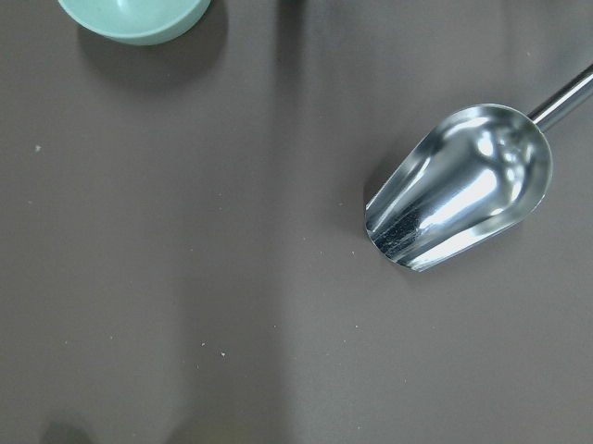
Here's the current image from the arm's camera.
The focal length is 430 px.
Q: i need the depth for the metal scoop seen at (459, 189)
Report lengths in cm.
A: The depth is 33.7 centimeters.
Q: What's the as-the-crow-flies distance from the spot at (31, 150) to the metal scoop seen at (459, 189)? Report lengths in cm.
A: 36.9 centimeters
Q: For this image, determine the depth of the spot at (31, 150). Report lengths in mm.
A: Approximately 381 millimeters.
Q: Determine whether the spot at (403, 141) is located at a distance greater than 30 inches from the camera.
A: No.
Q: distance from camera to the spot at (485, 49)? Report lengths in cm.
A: Looks like 36.2 centimeters.
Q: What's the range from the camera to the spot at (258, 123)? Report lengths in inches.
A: Maybe 14.6 inches.
